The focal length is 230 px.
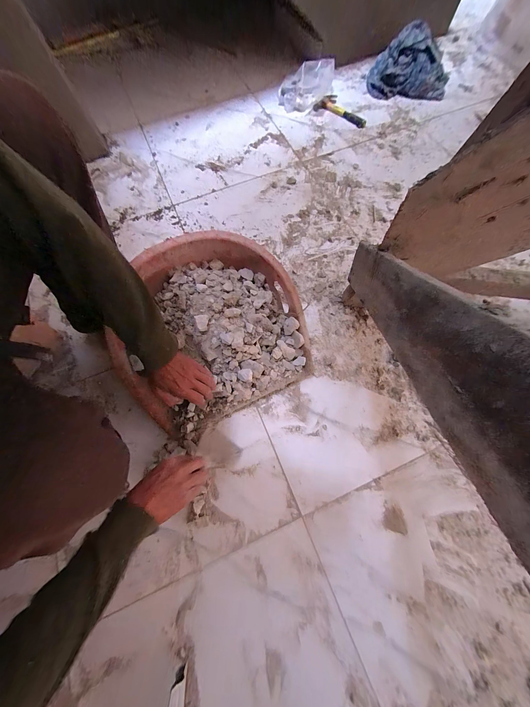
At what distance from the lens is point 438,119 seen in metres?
0.898

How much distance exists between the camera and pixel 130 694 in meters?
0.405

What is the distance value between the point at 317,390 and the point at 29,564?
754 millimetres

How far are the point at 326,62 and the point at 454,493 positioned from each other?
1.536m

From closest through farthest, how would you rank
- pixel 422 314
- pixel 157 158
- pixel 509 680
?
pixel 422 314 < pixel 509 680 < pixel 157 158

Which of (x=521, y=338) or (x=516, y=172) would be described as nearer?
(x=521, y=338)

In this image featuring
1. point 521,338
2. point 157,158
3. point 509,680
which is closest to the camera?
point 521,338

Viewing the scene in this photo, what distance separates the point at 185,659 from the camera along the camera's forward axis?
0.407m

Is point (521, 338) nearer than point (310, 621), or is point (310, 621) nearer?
point (521, 338)

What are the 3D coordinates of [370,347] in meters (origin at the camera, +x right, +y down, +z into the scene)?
(0.279, -0.016, 0.604)

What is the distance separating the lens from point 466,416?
0.157 m

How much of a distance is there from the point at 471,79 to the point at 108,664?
2.215 m

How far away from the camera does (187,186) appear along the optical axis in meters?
0.805

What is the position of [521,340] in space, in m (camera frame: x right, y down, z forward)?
(0.148, -0.008, 0.131)

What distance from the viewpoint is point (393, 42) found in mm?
952

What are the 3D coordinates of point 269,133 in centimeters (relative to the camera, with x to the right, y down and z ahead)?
(1.9, -84.1, 87.1)

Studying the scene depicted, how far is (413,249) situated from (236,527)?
627 mm

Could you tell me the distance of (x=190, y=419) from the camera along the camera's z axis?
0.536 meters

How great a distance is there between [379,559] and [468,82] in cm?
180.2

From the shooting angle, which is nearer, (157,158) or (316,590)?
(316,590)

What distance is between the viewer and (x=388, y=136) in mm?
875

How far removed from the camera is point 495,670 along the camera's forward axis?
1.299ft

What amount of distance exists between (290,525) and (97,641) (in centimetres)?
41.8
